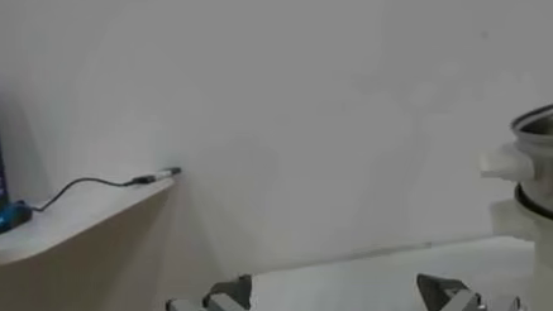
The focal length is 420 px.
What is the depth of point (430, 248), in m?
0.701
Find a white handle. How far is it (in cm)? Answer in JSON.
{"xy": [505, 163], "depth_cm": 38.9}
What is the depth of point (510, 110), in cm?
64.4
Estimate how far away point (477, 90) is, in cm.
64.5
